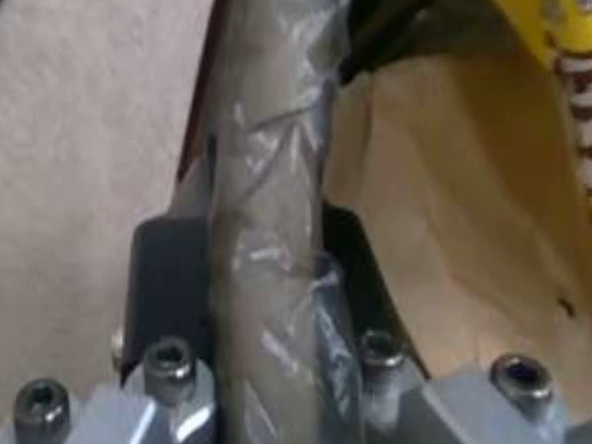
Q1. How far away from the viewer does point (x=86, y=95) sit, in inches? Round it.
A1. 18

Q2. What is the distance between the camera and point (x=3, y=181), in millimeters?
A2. 406

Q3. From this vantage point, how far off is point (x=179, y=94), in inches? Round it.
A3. 19

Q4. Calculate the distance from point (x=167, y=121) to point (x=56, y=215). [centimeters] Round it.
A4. 10

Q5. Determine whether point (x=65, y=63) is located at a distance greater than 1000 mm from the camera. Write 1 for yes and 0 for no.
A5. 0

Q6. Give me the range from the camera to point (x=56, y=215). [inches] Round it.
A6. 17

